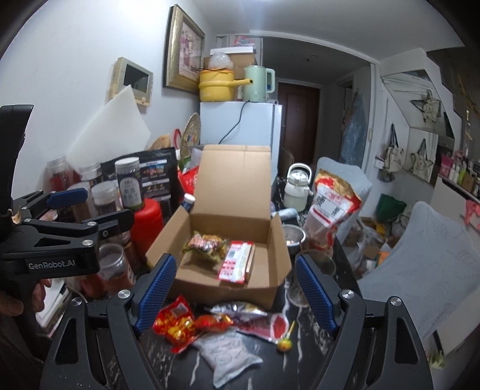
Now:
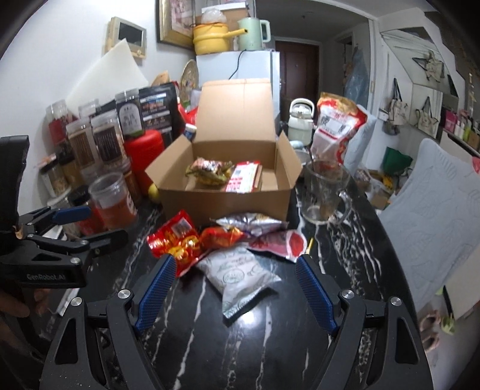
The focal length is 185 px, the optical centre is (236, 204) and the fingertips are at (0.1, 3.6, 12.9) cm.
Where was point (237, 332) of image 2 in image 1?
out of view
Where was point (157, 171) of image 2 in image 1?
[155, 252]
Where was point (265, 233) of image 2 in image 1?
[252, 319]
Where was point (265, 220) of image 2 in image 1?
[253, 311]
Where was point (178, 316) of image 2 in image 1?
[177, 380]
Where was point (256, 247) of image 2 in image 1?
[244, 329]
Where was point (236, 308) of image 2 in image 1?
[225, 381]
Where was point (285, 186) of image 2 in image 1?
[274, 282]
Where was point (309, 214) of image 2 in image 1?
[294, 296]
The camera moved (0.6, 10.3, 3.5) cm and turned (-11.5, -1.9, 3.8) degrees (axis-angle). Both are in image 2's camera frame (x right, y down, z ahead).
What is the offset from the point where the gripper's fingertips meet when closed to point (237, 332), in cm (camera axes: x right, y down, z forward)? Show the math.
In image 1: out of view, so can't triangulate
Depth ≈ 19.6 cm
Right of the camera ≈ 0.2 cm
Down from the camera ≈ 16.3 cm
From the fingertips = (right, down, depth) - fingertips = (0.2, 16.3, 19.6) - (0.1, 3.6, 12.9) = (0.1, 12.7, 6.7) cm
Between the fingers? no
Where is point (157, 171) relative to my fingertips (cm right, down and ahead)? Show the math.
In image 1: (155, 252)
Lens distortion: too large to triangulate
Depth ≈ 32.7 cm
Right of the camera ≈ -15.2 cm
Down from the camera ≈ -6.4 cm
From the fingertips = (right, down, depth) - fingertips = (-15.2, -6.4, 32.7) - (0.1, 3.6, 12.9) = (-15.3, -10.0, 19.8) cm
Between the fingers? no
